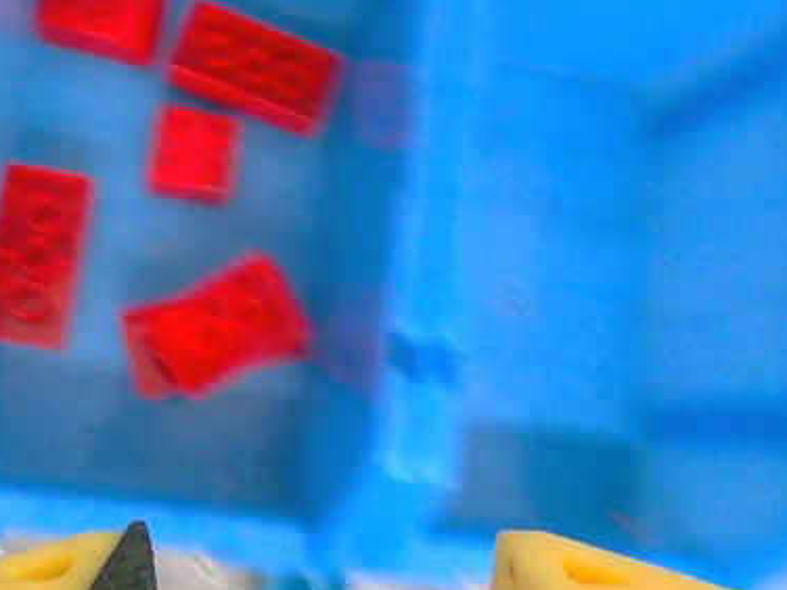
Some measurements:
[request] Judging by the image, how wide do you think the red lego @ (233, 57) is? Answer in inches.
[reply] 1.4
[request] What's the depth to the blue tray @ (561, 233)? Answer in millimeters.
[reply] 369
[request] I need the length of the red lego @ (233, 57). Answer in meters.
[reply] 0.064
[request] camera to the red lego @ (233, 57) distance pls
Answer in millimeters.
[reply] 329
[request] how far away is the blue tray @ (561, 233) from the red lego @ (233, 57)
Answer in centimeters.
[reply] 16.4
